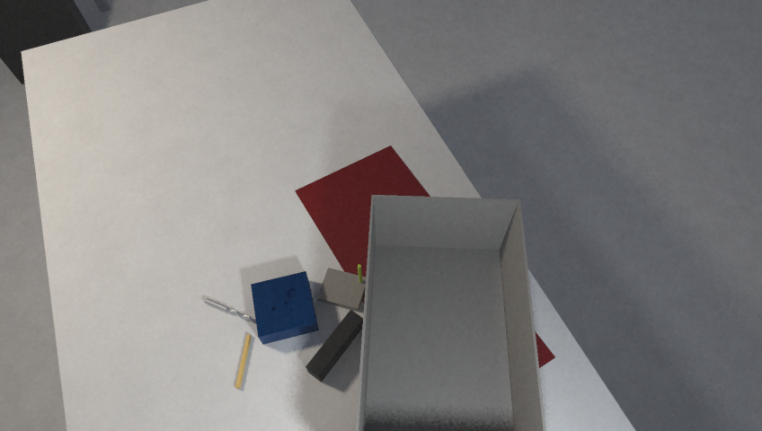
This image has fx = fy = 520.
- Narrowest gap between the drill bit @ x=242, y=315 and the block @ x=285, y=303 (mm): 5
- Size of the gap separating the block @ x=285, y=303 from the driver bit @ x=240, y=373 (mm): 15
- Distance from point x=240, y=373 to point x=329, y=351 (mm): 141
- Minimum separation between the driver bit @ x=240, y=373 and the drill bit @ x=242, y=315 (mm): 19
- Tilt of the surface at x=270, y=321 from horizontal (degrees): 0
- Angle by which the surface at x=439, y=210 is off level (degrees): 90
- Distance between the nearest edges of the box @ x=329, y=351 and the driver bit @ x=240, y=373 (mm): 98
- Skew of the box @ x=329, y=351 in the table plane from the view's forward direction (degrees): 37
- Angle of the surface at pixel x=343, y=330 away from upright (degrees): 90
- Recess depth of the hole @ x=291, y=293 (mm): 5
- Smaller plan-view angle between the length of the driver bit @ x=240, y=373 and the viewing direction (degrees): 5
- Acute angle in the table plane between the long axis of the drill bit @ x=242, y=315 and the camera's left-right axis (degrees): 23
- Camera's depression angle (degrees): 58
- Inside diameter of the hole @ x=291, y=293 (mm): 17
